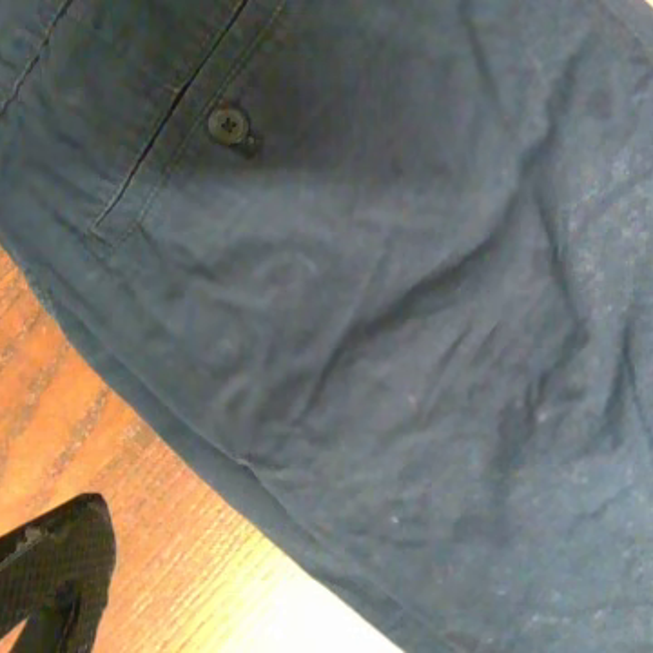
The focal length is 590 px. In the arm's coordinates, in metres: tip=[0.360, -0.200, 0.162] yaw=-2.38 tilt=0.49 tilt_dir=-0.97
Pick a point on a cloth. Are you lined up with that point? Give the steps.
Cloth: at (497, 287)
Where the gripper would land: (369, 427)
Gap right in the image ≈ 0.054 m
Gap up in the image ≈ 0.059 m
Image right, in the arm's axes = (cos(yaw), sin(yaw)) = (cos(-2.38), sin(-2.38)) = (-0.724, -0.690)
Image up, in the arm's axes = (-sin(yaw), cos(yaw)) = (0.690, -0.724)
Move = gap right × image right + gap up × image up = 0.054 × (-0.724, -0.690) + 0.059 × (0.690, -0.724) = (0.002, -0.080) m
Goal = tip + move = (0.360, -0.200) + (0.002, -0.080) = (0.362, -0.280) m
Distance to move = √(0.002² + (-0.080)²) = 0.080 m
Lined up (within 0.02 m)? 0.080 ≥ 0.02, so no
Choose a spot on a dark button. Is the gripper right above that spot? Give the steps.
Dark button: at (227, 118)
Where the gripper would land: (369, 427)
Gap right in the image ≈ -0.057 m
Gap up in the image ≈ 0.125 m
Image right, in the arm's axes = (cos(yaw), sin(yaw)) = (cos(-2.38), sin(-2.38)) = (-0.724, -0.690)
Image up, in the arm's axes = (-sin(yaw), cos(yaw)) = (0.690, -0.724)
Move = gap right × image right + gap up × image up = -0.057 × (-0.724, -0.690) + 0.125 × (0.690, -0.724) = (0.128, -0.051) m
Goal = tip + move = (0.360, -0.200) + (0.128, -0.051) = (0.488, -0.251) m
Distance to move = √(0.128² + (-0.051)²) = 0.138 m
Lined up (within 0.02 m)? 0.138 ≥ 0.02, so no
